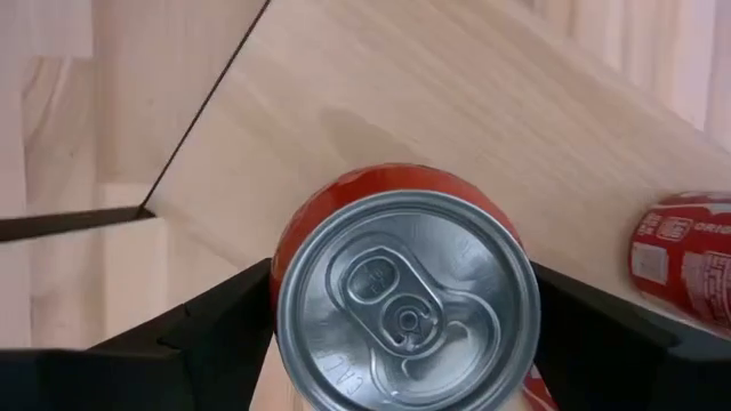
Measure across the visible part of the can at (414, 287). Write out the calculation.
Actual size ≈ 6.0 cm
Endpoints: (272, 287), (537, 287)
Apparent size = 537 - 272 = 265 px
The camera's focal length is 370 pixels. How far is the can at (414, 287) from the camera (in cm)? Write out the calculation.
Depth = focal length × actual size / apparent size = 370 × 6.0 / 265 = 8.4 cm
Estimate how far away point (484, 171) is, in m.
0.197
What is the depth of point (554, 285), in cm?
8.4
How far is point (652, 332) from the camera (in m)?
0.062
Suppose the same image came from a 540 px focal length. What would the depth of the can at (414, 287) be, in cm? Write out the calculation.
Depth = focal length × actual size / apparent size = 540 × 6.0 / 265 = 12.2 cm
